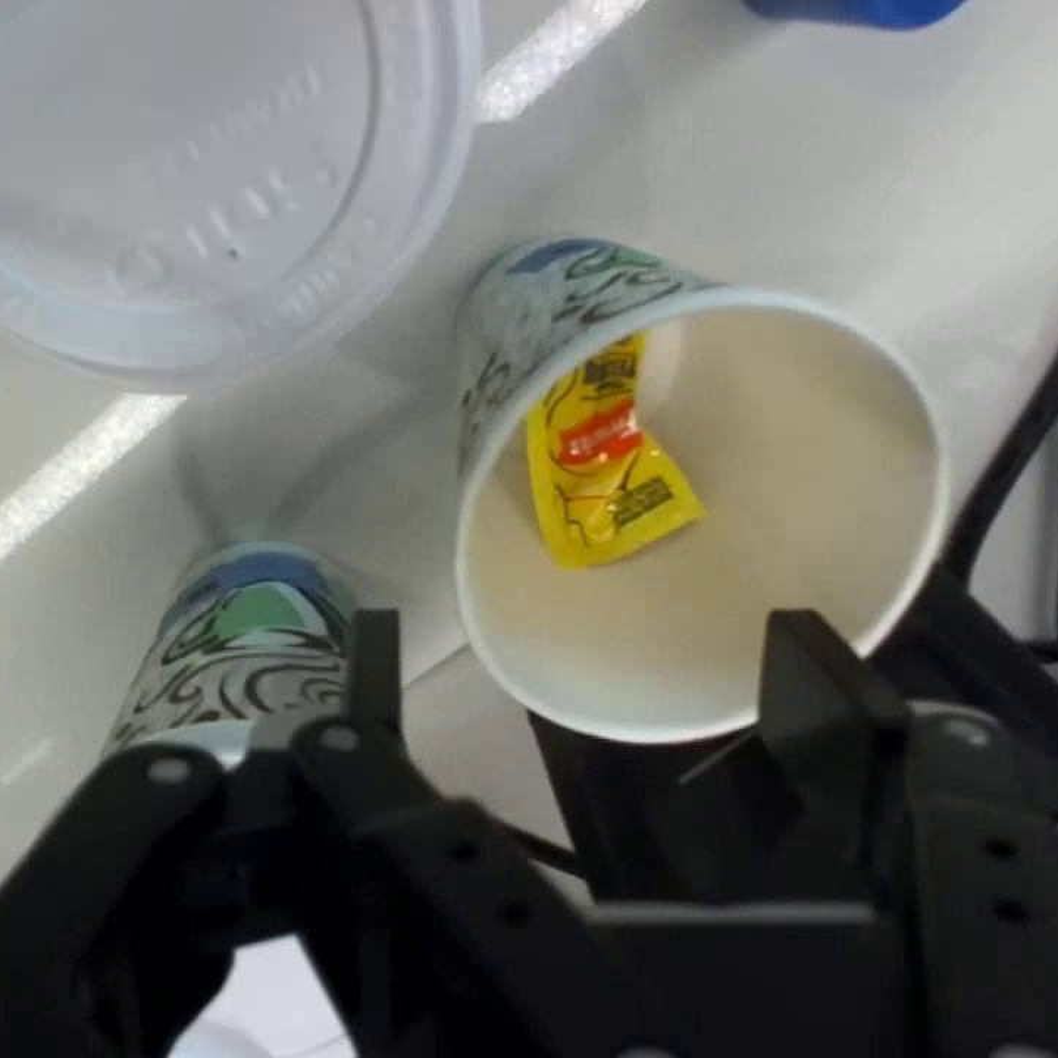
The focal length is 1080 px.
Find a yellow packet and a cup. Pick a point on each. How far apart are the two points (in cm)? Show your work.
Yellow packet: at (612, 490), depth ≈ 25.6 cm
Cup: at (781, 401), depth ≈ 23.8 cm
Offset in the image plane ≈ 3.8 cm
Depth offset = 25.6 - 23.8 = 1.8 cm
Total distance = √(offset in the image plane² + depth offset²) = √(3.8² + 1.8²) = 4.2 cm
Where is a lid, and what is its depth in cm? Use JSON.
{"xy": [160, 166], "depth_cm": 14.1}
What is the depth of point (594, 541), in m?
0.258
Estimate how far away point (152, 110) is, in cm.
13.8
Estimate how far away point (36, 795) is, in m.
0.354
